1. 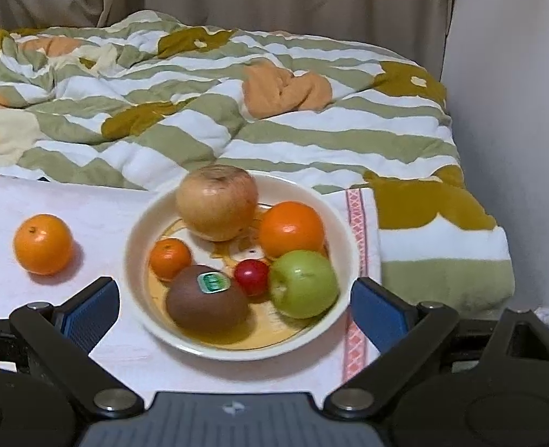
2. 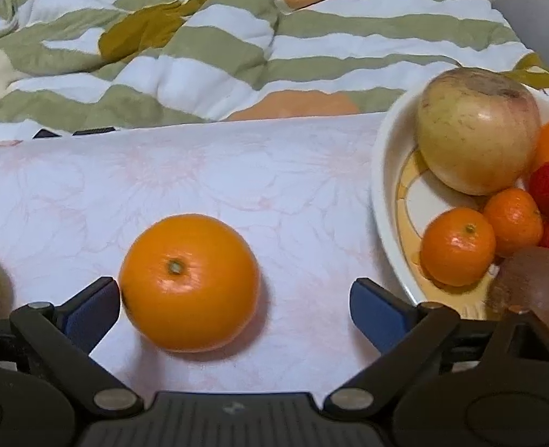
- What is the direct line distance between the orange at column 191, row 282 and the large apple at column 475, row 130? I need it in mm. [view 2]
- approx 144 mm
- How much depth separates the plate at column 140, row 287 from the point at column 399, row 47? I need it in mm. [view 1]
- 1040 mm farther.
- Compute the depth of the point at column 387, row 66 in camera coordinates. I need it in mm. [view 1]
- About 1051 mm.
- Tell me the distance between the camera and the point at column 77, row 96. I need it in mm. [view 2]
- I'd say 513 mm.
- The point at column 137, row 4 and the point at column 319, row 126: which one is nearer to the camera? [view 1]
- The point at column 319, row 126 is nearer.
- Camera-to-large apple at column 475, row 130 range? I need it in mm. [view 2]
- Roughly 171 mm.
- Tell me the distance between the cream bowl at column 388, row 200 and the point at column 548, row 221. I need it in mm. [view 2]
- It comes to 94 mm.
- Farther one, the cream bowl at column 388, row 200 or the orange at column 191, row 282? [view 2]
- It would be the cream bowl.
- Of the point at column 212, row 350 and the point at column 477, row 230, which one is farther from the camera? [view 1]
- It would be the point at column 477, row 230.
